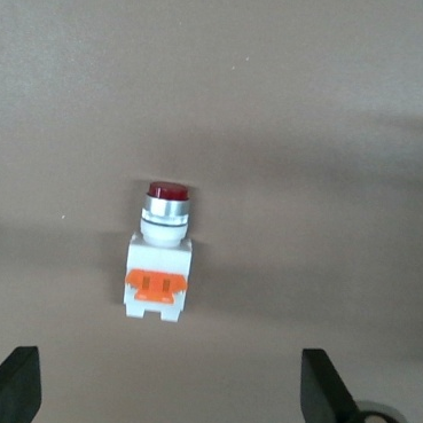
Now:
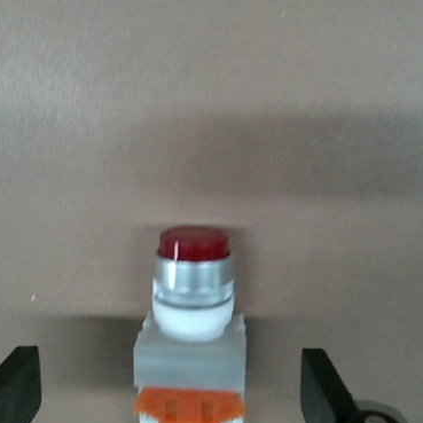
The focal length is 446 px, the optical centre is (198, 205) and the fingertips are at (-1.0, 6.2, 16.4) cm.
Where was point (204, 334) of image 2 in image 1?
[168, 242]
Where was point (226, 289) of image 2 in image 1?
[184, 218]
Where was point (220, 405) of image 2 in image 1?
[173, 282]
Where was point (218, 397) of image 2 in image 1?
[173, 277]
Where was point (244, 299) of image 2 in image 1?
[193, 230]
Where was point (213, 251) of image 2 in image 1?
[179, 195]
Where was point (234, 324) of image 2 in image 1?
[186, 241]
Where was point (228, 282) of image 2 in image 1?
[186, 214]
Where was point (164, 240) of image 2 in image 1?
[152, 186]
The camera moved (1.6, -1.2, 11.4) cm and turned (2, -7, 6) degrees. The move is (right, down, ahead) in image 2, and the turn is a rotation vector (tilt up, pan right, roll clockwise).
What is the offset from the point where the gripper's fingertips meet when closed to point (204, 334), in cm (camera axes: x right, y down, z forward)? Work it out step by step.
Match in image 1: (168, 242)
Lens distortion: small
Corrected for the turn = (168, 242) rotated by (-2, 7, -6) degrees = (227, 258)
Shift in y = 258 − 334 = -76 px
Pixels from centre = 258 − 205 = 53 px
Depth = (focal length × move down − pixels from centre × move ahead) / shift = (446 × (-1.2) − 53 × 11.4) / (-76) = (-535.2 − 604.2) / (-76) = -1139.4 / (-76) = 15.0 cm
Right of the camera = (x − centre x) × depth / focal length = (204 − 198) × 15.0 / 446 = 0.2 cm
Down from the camera = (y − centre y) × depth / focal length = (334 − 205) × 15.0 / 446 = 4.3 cm
From the fingertips = (right, down, depth) − fingertips = (0.2, 4.3, 15.0) − (-1.0, 6.2, 16.4) = (1.2, -1.9, -1.4) cm
Between the fingers? no
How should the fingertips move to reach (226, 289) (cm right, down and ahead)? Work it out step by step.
Match in image 1: (184, 218)
Lens distortion: small
Corrected for the turn = (184, 218) rotated by (-2, 7, -6) degrees = (241, 232)
Shift in y = 232 − 289 = -57 px
Pixels from centre = 232 − 205 = 27 px
Depth = (focal length × move down − pixels from centre × move ahead) / shift = (446 × (-1.2) − 27 × 11.4) / (-57) = (-535.2 − 307.8) / (-57) = -843 / (-57) = 14.8 cm
Right of the camera = (x − centre x) × depth / focal length = (226 − 198) × 14.8 / 446 = 0.9 cm
Down from the camera = (y − centre y) × depth / focal length = (289 − 205) × 14.8 / 446 = 2.8 cm
From the fingertips = (right, down, depth) − fingertips = (0.9, 2.8, 14.8) − (-1.0, 6.2, 16.4) = (1.9, -3.4, -1.6) cm
Between the fingers? no
